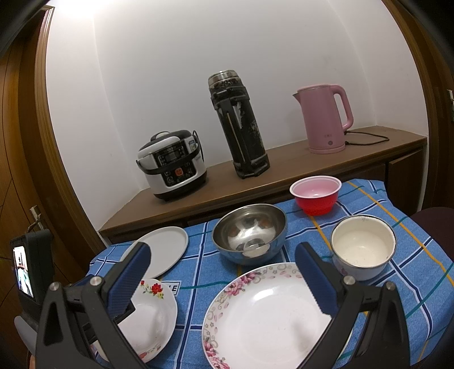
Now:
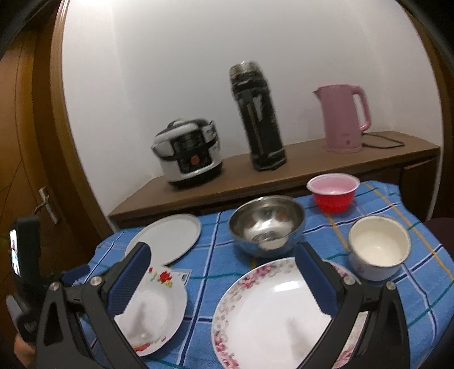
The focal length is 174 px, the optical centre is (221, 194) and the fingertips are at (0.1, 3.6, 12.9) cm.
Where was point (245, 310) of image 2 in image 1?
[233, 317]
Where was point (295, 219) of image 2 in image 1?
[277, 225]
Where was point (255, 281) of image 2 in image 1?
[241, 288]
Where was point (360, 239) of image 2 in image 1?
[344, 240]
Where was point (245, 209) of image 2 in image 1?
[228, 219]
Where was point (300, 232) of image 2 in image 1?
[283, 237]
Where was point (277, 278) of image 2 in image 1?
[262, 285]
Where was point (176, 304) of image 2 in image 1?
[168, 314]
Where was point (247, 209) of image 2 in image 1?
[230, 218]
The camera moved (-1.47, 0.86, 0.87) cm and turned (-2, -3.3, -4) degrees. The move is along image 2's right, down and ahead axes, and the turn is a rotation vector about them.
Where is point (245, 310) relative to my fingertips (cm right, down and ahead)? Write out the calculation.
Same point in image 1: (233, 317)
Lens distortion: too large to triangulate
Depth ≈ 17.9 cm
Right of the camera ≈ 3.0 cm
Down from the camera ≈ 14.4 cm
Offset = (right, down, depth) - fingertips = (3.0, 14.4, 17.9) - (0.1, 3.6, 12.9) = (2.9, 10.8, 5.0) cm
Is that point where the fingertips would close? no
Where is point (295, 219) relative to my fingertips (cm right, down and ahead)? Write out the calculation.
Same point in image 1: (277, 225)
Lens distortion: small
Corrected for the turn = (277, 225) rotated by (2, 3.3, 4) degrees = (286, 224)
Parallax in x = 286 - 295 = -9 px, too small to triangulate
Depth ≈ 27.0 cm
Right of the camera ≈ 12.2 cm
Down from the camera ≈ 4.2 cm
Offset = (right, down, depth) - fingertips = (12.2, 4.2, 27.0) - (0.1, 3.6, 12.9) = (12.1, 0.6, 14.1) cm
Is that point where the fingertips would close? no
